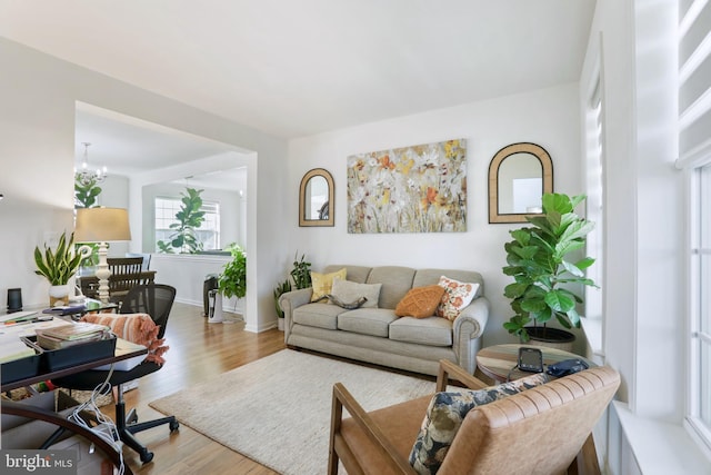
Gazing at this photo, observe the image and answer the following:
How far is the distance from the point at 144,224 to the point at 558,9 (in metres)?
7.36

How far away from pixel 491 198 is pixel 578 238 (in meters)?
1.05

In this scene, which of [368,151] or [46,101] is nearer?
[46,101]

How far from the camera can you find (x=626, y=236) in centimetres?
125

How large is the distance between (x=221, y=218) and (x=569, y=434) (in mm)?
8405

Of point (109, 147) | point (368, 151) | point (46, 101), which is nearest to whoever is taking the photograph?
point (46, 101)

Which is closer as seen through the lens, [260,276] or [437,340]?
[437,340]

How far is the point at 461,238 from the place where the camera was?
11.7 feet

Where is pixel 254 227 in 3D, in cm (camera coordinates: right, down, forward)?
(-136, -14, 441)

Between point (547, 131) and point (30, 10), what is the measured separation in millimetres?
4061

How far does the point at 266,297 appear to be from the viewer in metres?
4.48

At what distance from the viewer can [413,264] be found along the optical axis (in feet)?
12.7

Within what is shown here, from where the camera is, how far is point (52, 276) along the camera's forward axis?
246 cm

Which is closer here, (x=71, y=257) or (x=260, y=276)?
(x=71, y=257)

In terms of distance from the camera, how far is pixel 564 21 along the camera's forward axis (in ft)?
7.09

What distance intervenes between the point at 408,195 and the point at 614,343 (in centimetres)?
269

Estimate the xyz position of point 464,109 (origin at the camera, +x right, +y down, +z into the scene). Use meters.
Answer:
(1.20, -1.40, 3.57)

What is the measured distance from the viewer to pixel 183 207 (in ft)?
23.2

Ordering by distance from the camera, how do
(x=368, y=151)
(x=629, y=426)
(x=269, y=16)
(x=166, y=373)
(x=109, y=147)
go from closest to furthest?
(x=629, y=426), (x=269, y=16), (x=166, y=373), (x=368, y=151), (x=109, y=147)

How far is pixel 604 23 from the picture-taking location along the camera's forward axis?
1699 mm

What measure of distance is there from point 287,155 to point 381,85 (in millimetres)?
2216

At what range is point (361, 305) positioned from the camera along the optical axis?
3.54 metres

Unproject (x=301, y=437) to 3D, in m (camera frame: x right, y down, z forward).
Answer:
(-0.34, 1.25, 2.03)
